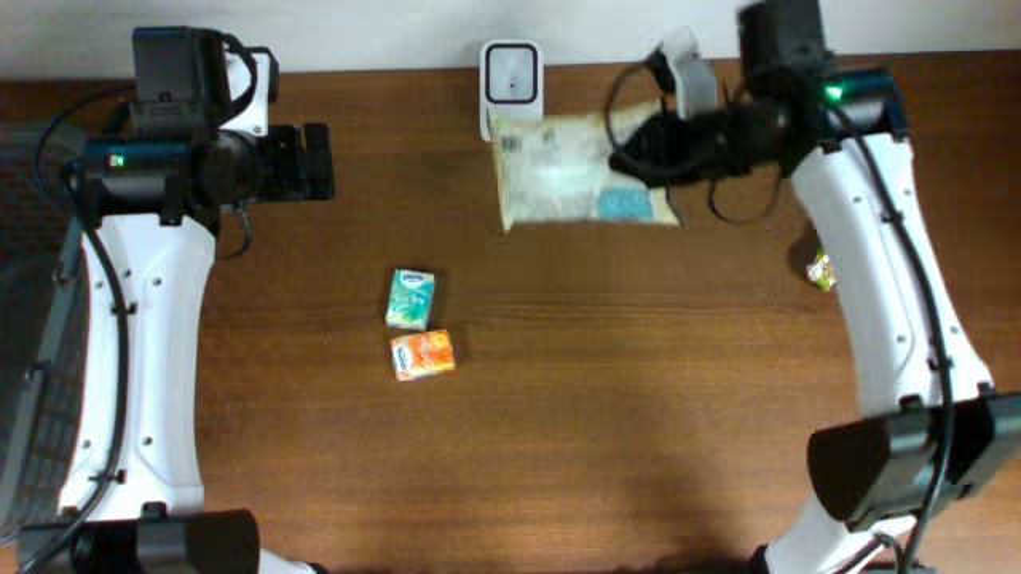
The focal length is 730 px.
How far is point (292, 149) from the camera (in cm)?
62.2
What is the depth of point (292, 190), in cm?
62.9
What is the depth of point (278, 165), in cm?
62.4
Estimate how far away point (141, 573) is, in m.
0.440
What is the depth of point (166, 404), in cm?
41.9
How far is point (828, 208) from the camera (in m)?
0.485
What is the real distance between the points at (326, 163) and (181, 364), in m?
0.260
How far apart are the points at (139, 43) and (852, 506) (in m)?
0.563
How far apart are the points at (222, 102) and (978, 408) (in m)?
0.550
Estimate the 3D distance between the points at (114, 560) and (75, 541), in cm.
3.0
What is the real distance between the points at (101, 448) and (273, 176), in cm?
29.1
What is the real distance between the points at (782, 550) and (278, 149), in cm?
57.1
